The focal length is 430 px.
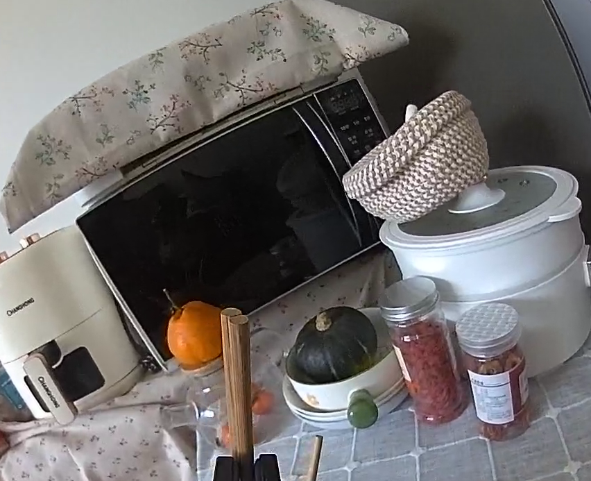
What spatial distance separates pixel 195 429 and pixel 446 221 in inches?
18.09

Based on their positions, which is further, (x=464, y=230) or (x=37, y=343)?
(x=37, y=343)

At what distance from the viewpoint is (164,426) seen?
55.4 centimetres

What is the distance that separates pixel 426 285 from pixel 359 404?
0.130 meters

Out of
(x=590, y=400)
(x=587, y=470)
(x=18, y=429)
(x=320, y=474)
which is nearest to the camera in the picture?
(x=587, y=470)

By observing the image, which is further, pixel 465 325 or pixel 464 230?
pixel 464 230

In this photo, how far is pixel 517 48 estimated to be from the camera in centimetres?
49.6

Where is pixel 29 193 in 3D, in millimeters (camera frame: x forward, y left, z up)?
(445, 312, 75)

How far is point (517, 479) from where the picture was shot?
29.0 centimetres

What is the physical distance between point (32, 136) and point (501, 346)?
566mm

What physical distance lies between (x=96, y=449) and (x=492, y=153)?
0.788 metres

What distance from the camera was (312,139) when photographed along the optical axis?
23.39 inches

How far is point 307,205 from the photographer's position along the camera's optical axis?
0.607 m

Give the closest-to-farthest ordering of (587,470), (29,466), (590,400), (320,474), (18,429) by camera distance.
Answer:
(587,470) < (590,400) < (320,474) < (29,466) < (18,429)

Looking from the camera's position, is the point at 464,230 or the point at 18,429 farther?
the point at 18,429

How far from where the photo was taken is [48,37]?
0.753 meters

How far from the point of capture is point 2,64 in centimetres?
72.5

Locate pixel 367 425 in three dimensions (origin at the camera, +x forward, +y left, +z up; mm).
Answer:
(379, -72, -173)

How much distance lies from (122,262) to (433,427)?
1.411 feet

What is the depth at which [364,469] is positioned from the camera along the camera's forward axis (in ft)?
1.247

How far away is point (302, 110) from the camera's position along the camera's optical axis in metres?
0.580

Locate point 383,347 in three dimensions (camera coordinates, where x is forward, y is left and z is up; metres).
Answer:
(0.470, -0.101, -0.118)

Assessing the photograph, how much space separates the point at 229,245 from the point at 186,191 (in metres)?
0.095
